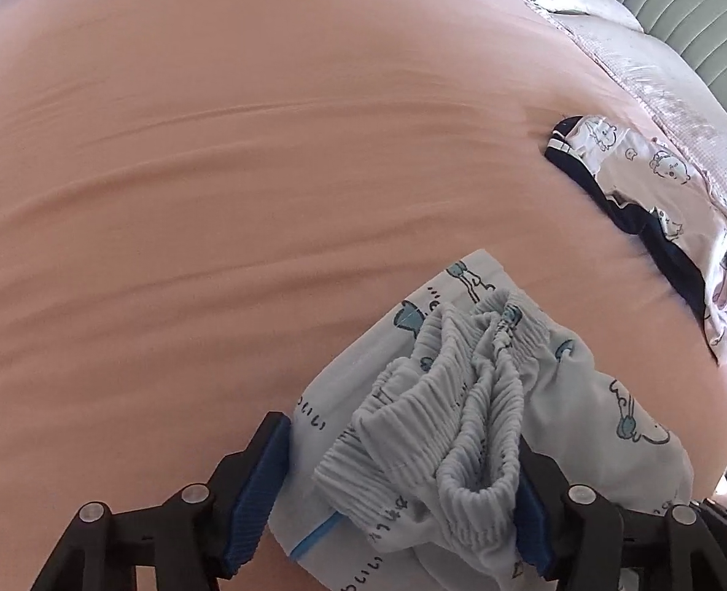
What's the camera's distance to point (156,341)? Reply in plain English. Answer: 12.4 cm from the camera.
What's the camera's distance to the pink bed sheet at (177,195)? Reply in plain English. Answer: 15.2 cm from the camera.
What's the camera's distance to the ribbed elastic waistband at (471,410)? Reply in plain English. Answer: 9.2 cm from the camera.
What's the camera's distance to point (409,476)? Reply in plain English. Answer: 8.3 cm from the camera.
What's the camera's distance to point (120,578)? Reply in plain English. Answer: 4.8 cm from the camera.
